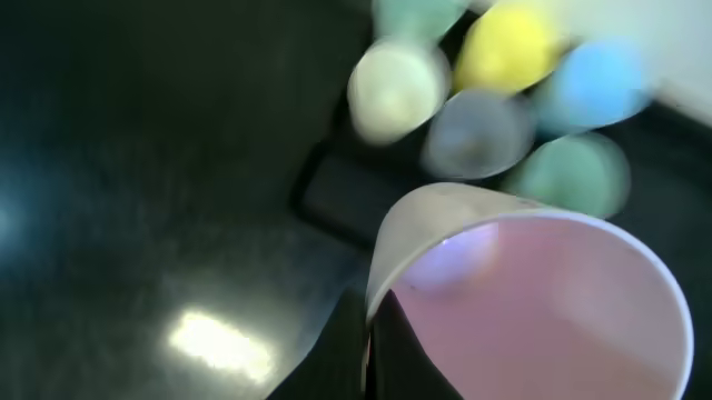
Order the pink cup at pixel x=534, y=300 and pixel x=316, y=122 by distance to the camera: which is closest?
the pink cup at pixel x=534, y=300
Order pixel x=227, y=139 and pixel x=514, y=48 by distance to the camera: which is closest?
pixel x=514, y=48
Order pixel x=377, y=199 and pixel x=395, y=86 by distance to the camera: which is closest?
pixel x=395, y=86
How far away from the viewer does pixel x=620, y=48 sit? Measure in inches.
12.8 inches
